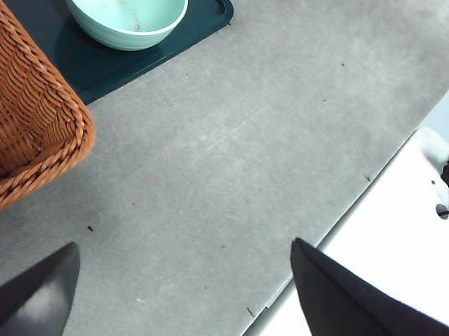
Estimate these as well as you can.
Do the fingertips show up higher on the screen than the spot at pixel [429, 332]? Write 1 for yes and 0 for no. 1
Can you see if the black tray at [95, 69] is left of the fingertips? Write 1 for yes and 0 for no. 1
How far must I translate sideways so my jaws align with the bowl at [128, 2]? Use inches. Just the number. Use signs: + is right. -2.6
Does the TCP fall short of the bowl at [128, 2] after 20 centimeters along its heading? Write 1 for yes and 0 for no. 1
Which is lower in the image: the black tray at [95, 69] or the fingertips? the fingertips
